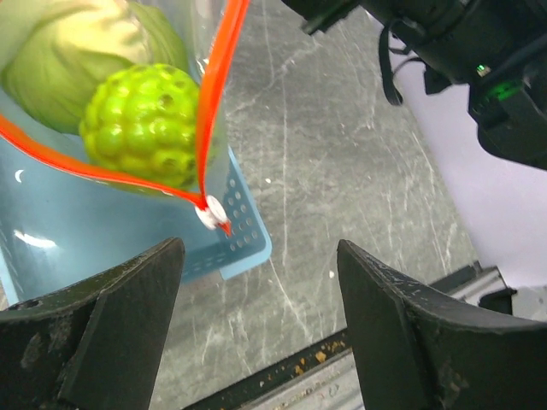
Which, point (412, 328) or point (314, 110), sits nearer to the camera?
point (412, 328)

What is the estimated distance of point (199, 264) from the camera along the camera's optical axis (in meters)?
0.368

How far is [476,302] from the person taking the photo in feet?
2.086

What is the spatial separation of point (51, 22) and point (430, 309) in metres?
0.224

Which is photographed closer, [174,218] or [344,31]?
[174,218]

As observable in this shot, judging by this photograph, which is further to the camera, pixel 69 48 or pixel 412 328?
pixel 69 48

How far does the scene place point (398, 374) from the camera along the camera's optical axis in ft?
0.285

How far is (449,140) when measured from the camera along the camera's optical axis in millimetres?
774

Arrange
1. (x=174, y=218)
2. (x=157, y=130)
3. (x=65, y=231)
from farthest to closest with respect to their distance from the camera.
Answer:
(x=174, y=218) > (x=65, y=231) > (x=157, y=130)

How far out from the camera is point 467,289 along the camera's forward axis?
0.645 m

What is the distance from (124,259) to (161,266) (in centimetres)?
23.3

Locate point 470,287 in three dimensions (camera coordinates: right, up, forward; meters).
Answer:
(0.390, -0.158, 0.653)

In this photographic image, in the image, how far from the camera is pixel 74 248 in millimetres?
312

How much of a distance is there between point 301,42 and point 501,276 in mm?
654

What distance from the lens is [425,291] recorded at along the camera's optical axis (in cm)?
9.4

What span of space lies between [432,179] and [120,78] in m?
0.694

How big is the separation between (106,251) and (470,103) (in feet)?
1.099

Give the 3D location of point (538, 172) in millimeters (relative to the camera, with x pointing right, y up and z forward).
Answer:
(521, 69, 649)

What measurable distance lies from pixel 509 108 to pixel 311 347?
1.125ft

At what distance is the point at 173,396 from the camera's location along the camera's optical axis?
0.314 m

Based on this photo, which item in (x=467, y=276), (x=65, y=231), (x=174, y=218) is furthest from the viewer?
(x=467, y=276)

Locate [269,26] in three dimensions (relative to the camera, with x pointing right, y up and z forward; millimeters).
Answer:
(-5, 328, 604)

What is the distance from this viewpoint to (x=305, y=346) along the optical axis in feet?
1.339
